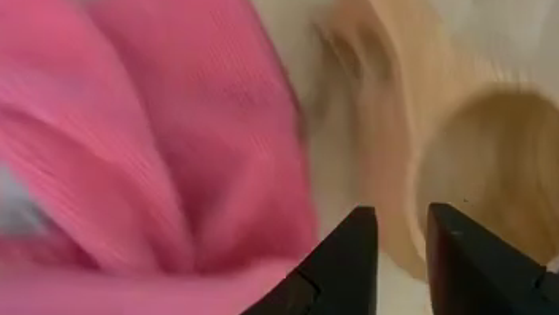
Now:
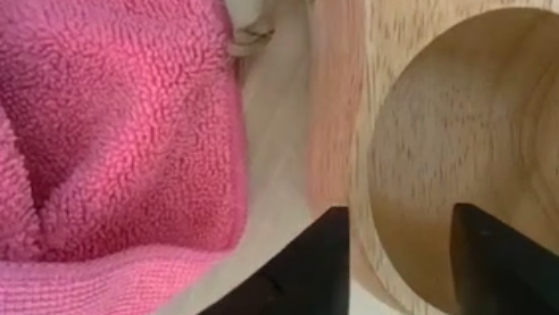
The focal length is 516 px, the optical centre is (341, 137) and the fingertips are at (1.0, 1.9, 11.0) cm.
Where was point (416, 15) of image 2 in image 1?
[437, 103]
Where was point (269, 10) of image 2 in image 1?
[323, 87]
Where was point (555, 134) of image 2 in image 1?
[528, 162]
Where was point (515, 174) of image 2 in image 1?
[504, 187]
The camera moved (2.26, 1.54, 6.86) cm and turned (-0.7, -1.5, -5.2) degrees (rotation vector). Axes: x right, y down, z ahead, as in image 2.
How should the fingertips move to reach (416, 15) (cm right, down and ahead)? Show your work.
Match in image 1: (437, 103)
Lens distortion: small
With the camera's turn undone = (437, 103) rotated by (0.7, 1.5, 5.2) degrees = (454, 106)
Disparity in y = 106 − 15 = 91 px
Pixels from centre = 106 − 137 = -31 px
Depth = (focal length × move down − pixels from centre × move ahead) / disparity = (516 × 1.54 − (-31) × 6.86) / 91 = (794.64 − (-212.66)) / 91 = 1007.3 / 91 = 11.1 cm
Right of the camera = (x − centre x) × depth / focal length = (416 − 341) × 11.1 / 516 = 1.6 cm
Down from the camera = (y − centre y) × depth / focal length = (15 − 137) × 11.1 / 516 = -2.6 cm
From the fingertips = (right, down, depth) − fingertips = (1.6, -2.6, 11.1) − (1.0, 1.9, 11.0) = (0.6, -4.5, 0.1) cm
Is that point where the fingertips would close? no
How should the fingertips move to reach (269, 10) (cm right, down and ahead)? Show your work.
Match in image 1: (323, 87)
Lens distortion: small
With the camera's turn undone = (323, 87) rotated by (0.7, 1.5, 5.2) degrees = (341, 80)
Disparity in x = 341 − 269 = 72 px
Pixels from centre = 341 − 341 = 0 px
Depth = (focal length × move right − pixels from centre × move ahead) / disparity = (516 × 2.26 − 0 × 6.86) / 72 = (1166.16 − 0) / 72 = 1166.16 / 72 = 16.2 cm
Right of the camera = (x − centre x) × depth / focal length = (269 − 341) × 16.2 / 516 = -2.3 cm
Down from the camera = (y − centre y) × depth / focal length = (10 − 137) × 16.2 / 516 = -4.0 cm
From the fingertips = (right, down, depth) − fingertips = (-2.3, -4.0, 16.2) − (1.0, 1.9, 11.0) = (-3.3, -5.9, 5.2) cm
Is that point where the fingertips would close? no
